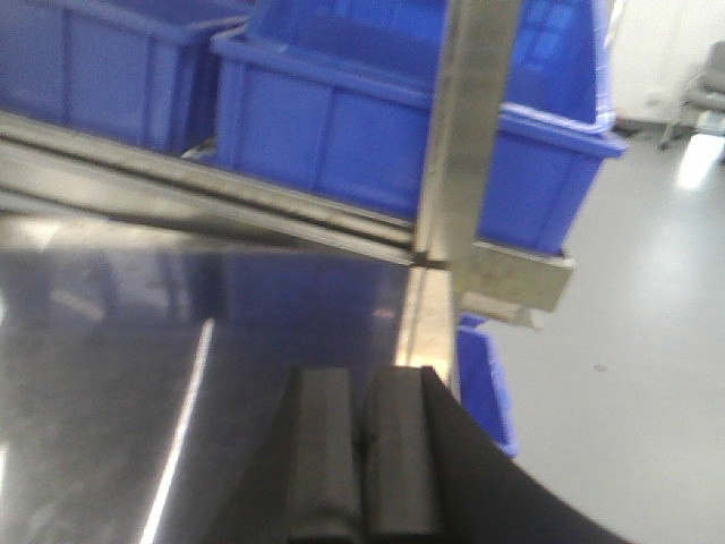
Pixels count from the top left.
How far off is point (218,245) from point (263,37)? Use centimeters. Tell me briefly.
Close to 22 centimeters.

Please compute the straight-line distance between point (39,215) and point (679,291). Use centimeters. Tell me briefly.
Straight line: 208 centimeters.

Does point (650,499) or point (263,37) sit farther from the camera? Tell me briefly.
Point (650,499) lies farther out.

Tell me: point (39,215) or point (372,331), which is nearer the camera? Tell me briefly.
That's point (372,331).

